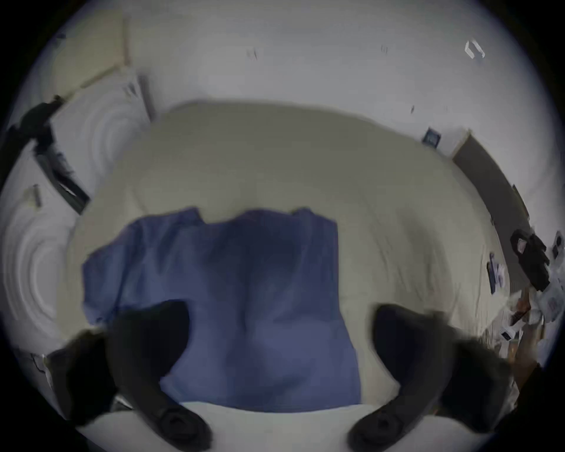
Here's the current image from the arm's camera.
Find how much deeper pixel column 141, row 211 is than pixel column 202, row 296 in this image.
[a] 11 cm [b] 5 cm
[b]
Give the 3D distance separating pixel column 298, row 314 and pixel column 186, row 193.
[a] 19 cm [b] 30 cm
[b]
how far away is pixel column 412, row 179 from the camera in this shot
[a] 45 cm [b] 90 cm [c] 23 cm [d] 11 cm
[a]
Which is the more faraway one, pixel column 247, row 141 or pixel column 298, row 314?
[a] pixel column 247, row 141 [b] pixel column 298, row 314
[a]
Estimate the camera's range to pixel column 362, row 147.
[a] 24 cm [b] 48 cm [c] 97 cm [d] 12 cm
[b]
